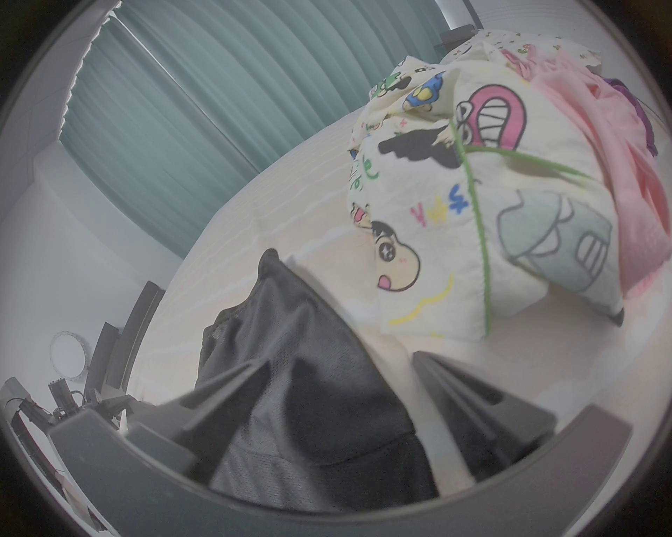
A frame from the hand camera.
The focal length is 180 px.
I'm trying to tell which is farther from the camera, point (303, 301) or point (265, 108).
point (265, 108)
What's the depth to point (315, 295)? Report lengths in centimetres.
11.4 cm
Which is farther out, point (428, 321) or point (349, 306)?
point (349, 306)
